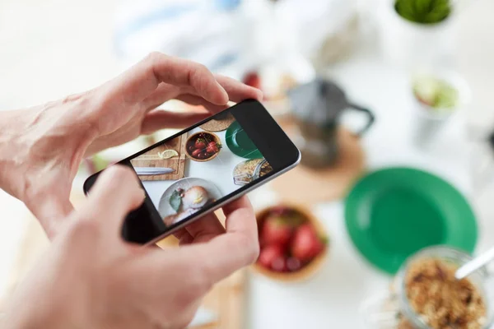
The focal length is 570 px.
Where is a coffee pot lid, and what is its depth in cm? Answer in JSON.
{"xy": [318, 101], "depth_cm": 84.9}
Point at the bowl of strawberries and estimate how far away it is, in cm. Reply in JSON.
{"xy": [290, 243], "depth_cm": 86.8}
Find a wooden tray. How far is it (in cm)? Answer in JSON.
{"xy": [323, 178], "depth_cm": 95.6}
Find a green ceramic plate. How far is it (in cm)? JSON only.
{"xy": [406, 215], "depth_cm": 91.9}
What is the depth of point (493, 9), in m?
1.239
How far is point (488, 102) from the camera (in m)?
1.165
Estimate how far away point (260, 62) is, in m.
1.076
